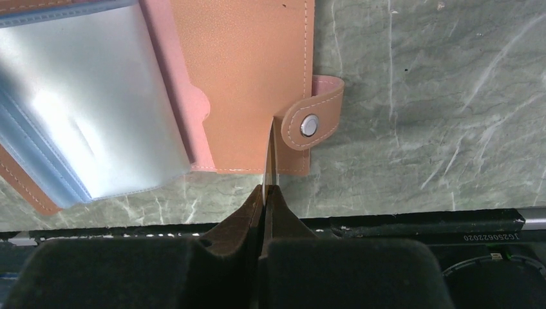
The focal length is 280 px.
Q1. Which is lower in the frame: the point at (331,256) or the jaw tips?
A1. the point at (331,256)

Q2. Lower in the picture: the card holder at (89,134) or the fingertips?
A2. the fingertips

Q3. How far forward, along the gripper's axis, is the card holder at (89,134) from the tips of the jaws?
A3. 9 mm

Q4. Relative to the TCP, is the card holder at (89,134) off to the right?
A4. no

